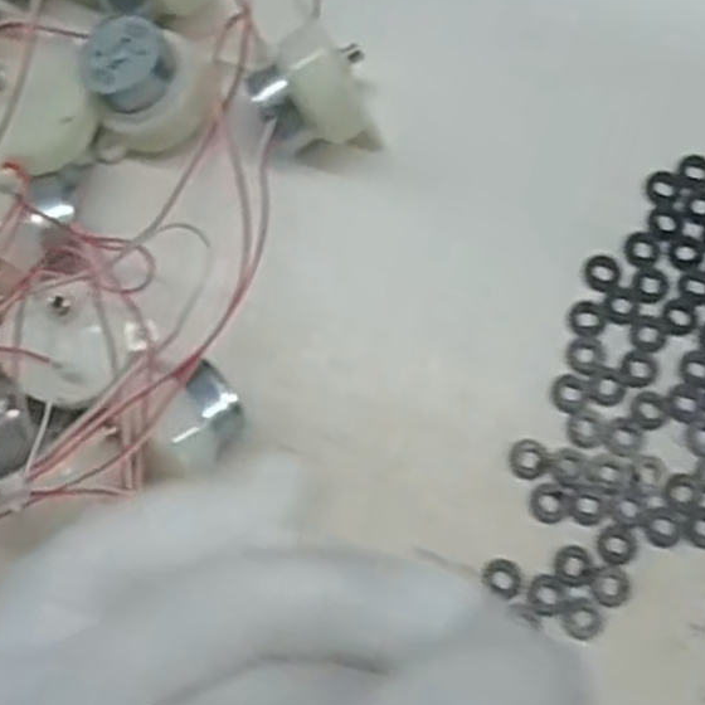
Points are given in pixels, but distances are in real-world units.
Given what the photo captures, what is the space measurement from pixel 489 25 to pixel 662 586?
167mm

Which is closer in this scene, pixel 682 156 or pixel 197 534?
pixel 197 534

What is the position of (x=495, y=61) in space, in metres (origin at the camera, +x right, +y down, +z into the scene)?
(0.042, -0.086, 0.294)

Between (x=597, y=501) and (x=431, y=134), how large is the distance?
0.372 feet

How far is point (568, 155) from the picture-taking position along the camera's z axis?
0.948 ft

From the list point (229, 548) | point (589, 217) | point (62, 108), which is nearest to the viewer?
point (229, 548)

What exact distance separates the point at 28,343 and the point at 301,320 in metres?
0.074

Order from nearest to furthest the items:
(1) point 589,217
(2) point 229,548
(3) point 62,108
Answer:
(2) point 229,548 < (3) point 62,108 < (1) point 589,217

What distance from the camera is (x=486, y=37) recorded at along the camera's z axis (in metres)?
0.297

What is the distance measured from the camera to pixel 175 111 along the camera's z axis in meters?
0.275

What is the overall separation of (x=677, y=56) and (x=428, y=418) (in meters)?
0.129

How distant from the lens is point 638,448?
269 millimetres

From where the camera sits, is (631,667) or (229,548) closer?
(229,548)

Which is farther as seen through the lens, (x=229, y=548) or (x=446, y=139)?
(x=446, y=139)

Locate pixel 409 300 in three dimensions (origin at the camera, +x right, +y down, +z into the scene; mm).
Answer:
(16, -15, 279)

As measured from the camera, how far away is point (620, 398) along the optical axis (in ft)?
0.894

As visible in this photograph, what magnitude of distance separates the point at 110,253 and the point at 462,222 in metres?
0.100

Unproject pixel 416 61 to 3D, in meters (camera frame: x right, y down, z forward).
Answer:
(0.019, -0.086, 0.294)

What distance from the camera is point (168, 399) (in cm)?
23.9

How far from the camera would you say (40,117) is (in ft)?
0.830

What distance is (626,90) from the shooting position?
0.290 m

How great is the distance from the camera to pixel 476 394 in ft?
0.896

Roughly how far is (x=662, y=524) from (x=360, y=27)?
164 millimetres
